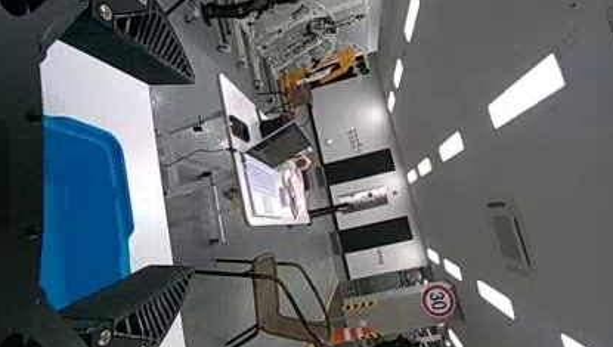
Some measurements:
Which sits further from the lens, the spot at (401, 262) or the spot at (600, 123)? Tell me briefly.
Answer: The spot at (401, 262), by depth.
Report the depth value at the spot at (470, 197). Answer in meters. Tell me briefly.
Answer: Maybe 4.91 metres.
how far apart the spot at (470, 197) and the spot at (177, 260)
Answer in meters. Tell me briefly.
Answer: It's about 4.48 metres.
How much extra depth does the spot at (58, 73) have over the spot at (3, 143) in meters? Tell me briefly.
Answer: Roughly 0.34 metres farther from the camera.
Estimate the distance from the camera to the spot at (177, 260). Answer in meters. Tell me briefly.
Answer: I'd say 1.85 metres.
